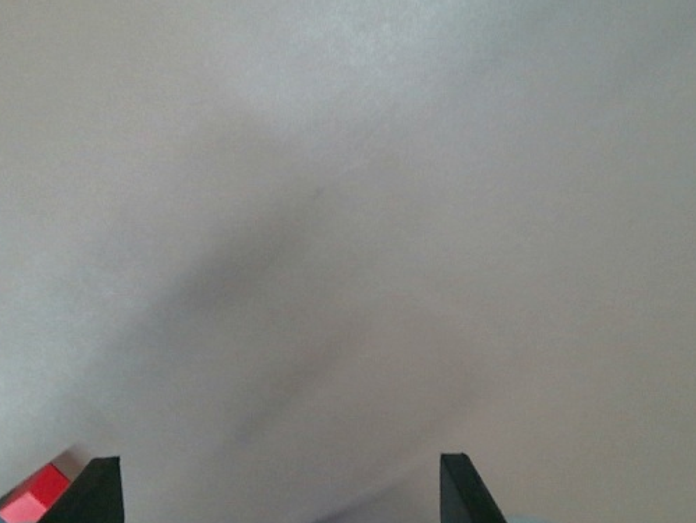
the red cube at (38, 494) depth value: 0.40 m
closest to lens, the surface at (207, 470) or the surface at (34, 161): the surface at (34, 161)
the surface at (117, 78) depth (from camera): 0.35 m
